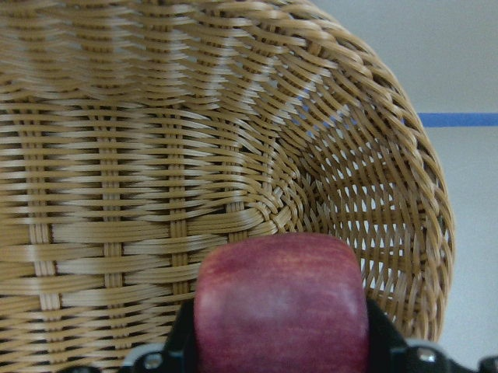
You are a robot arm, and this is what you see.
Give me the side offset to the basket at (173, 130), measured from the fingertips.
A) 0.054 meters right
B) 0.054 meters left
B

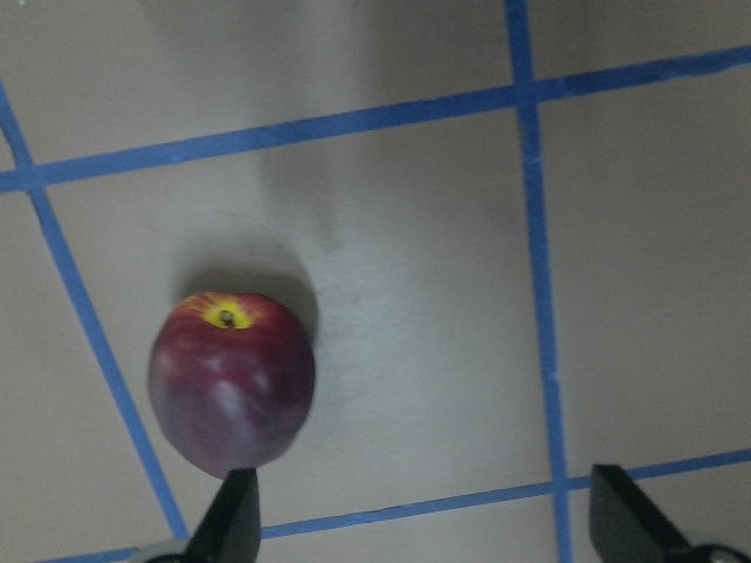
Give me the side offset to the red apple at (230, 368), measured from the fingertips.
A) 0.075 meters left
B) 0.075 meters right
A

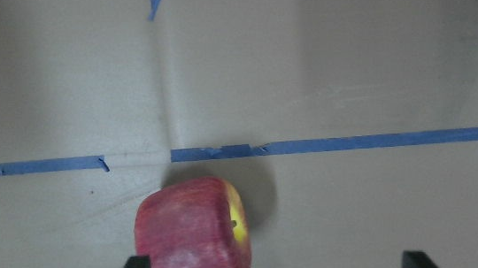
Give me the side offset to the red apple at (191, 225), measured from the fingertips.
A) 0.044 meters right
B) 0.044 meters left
B

